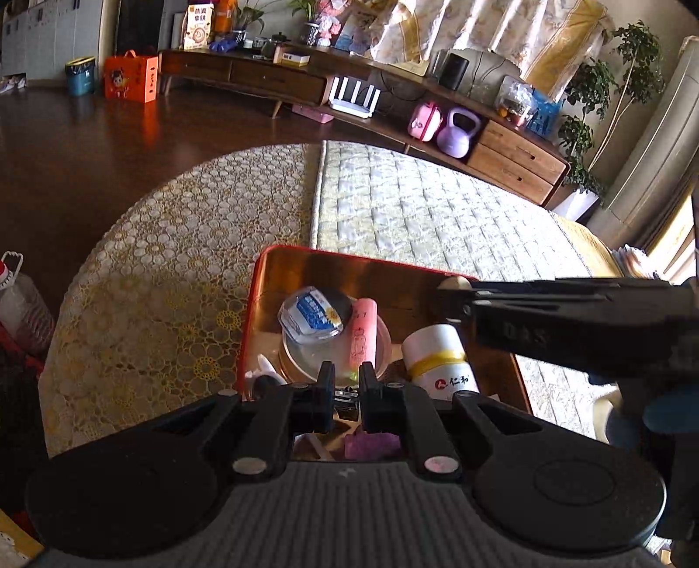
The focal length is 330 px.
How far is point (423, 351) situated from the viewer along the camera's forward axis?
0.699ft

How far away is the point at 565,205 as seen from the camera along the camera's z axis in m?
1.483

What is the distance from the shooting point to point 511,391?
20.4 centimetres

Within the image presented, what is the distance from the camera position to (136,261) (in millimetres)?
251

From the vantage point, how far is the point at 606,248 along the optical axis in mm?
602

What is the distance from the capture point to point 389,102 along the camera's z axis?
5.544 ft

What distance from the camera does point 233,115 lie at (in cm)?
161.2

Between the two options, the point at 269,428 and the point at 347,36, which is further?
the point at 347,36

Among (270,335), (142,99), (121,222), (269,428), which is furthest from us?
(142,99)

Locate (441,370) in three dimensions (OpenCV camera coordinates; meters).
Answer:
(0.062, 0.051, 0.202)

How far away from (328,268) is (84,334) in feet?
0.660

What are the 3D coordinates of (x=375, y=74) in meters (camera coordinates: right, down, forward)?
(0.164, -1.210, 1.530)

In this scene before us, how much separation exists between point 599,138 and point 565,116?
0.244 meters

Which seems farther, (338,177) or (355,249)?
(338,177)

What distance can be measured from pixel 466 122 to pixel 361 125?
555 millimetres

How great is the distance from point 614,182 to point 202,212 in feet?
6.865

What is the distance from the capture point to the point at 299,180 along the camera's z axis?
1.322 ft

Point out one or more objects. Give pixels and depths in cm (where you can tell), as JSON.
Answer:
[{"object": "lace cloth", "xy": [175, 262]}, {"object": "purple block", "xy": [371, 445]}, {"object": "plastic jug", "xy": [22, 301]}, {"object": "yellow band", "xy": [437, 356]}, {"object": "red tin box", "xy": [280, 255], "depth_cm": 22.1}, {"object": "clear round lid", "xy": [306, 354]}]
